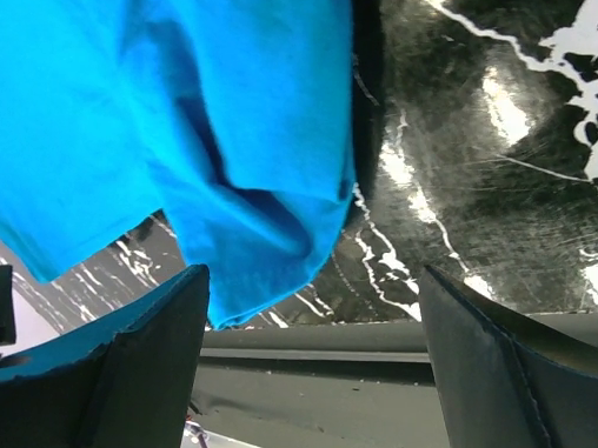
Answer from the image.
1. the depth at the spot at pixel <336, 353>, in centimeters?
28.0
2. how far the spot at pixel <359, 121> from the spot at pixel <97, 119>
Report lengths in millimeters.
157
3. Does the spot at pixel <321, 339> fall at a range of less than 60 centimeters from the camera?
yes
